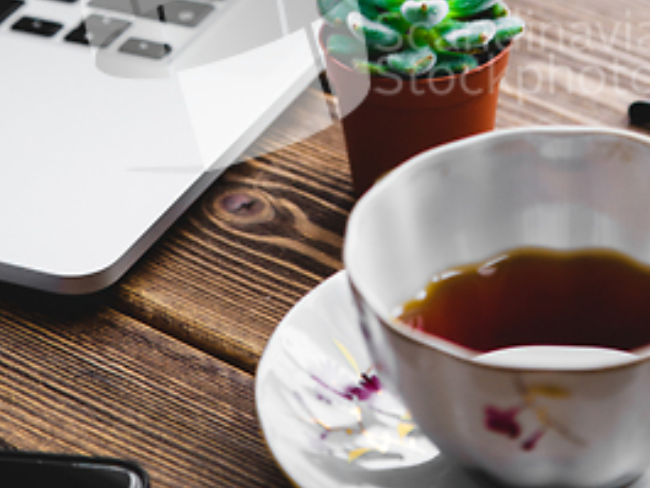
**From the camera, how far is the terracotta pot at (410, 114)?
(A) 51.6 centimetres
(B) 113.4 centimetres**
(A)

